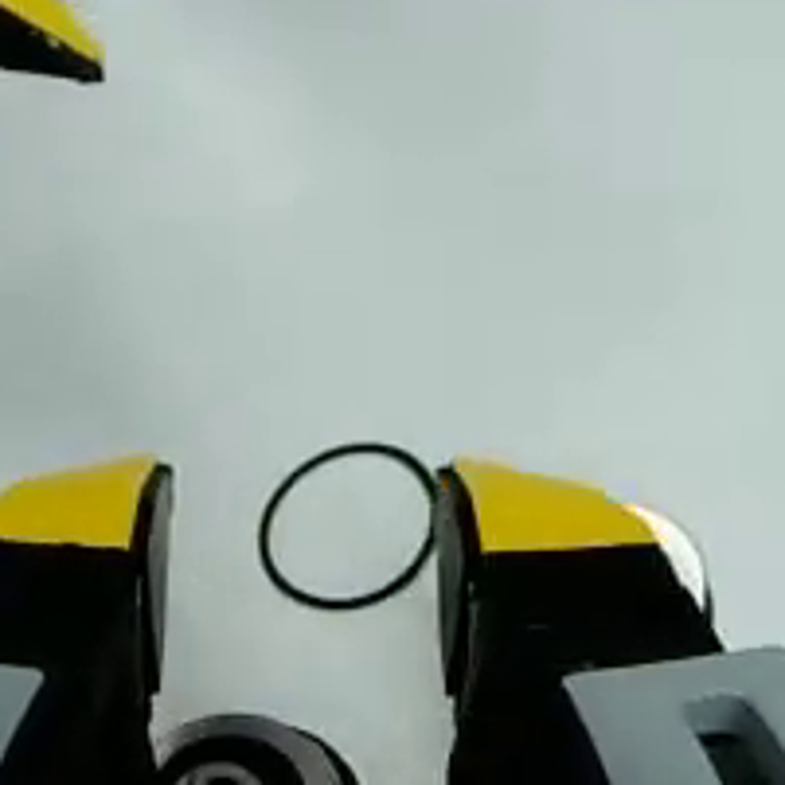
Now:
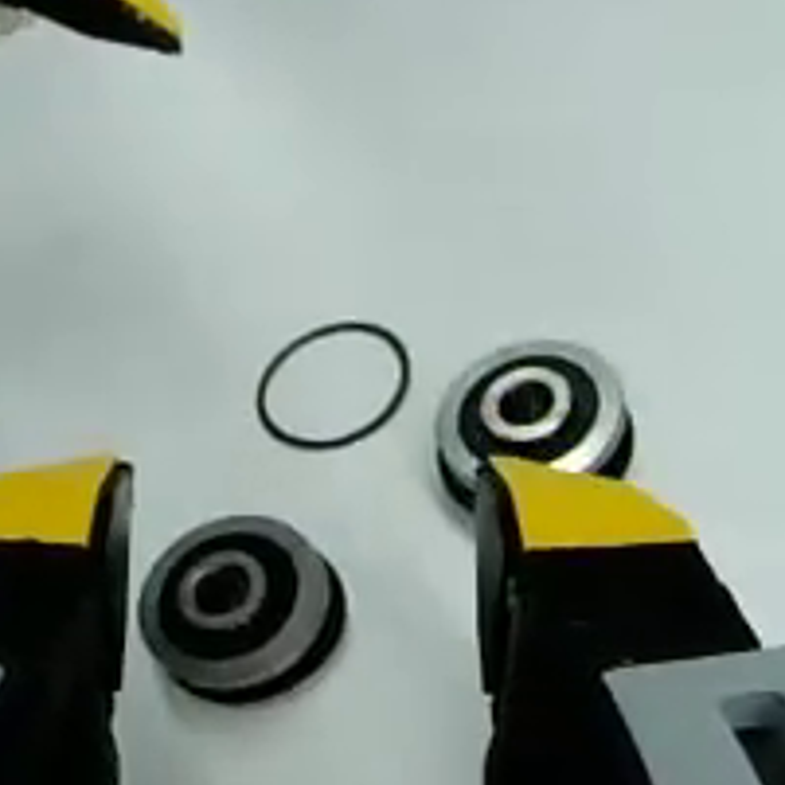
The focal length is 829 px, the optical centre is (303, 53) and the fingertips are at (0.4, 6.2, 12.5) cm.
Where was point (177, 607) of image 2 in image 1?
out of view
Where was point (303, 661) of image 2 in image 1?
out of view
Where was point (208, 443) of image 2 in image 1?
[202, 593]
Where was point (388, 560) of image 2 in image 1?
[400, 736]
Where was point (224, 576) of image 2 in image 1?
out of view
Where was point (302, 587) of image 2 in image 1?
out of view
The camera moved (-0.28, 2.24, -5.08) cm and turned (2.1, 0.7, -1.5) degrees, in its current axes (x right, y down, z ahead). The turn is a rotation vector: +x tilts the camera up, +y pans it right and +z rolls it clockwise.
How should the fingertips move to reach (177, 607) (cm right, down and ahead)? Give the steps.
Match in image 1: out of view, so can't triangulate
Depth by eye ≈ 14.1 cm
Right of the camera ≈ -2.6 cm
Down from the camera ≈ 11.3 cm
Offset = (right, down, depth) − fingertips = (-2.6, 11.3, 14.1) − (0.4, 6.2, 12.5) = (-3.0, 5.1, 1.6) cm
Would closing now pinch that exact spot? no
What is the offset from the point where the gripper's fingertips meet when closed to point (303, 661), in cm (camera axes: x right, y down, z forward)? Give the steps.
Match in image 1: out of view, so can't triangulate
Depth by eye ≈ 13.1 cm
Right of the camera ≈ 0.0 cm
Down from the camera ≈ 11.9 cm
Offset = (right, down, depth) − fingertips = (0.0, 11.9, 13.1) − (0.4, 6.2, 12.5) = (-0.4, 5.7, 0.6) cm
Would closing now pinch that exact spot? no
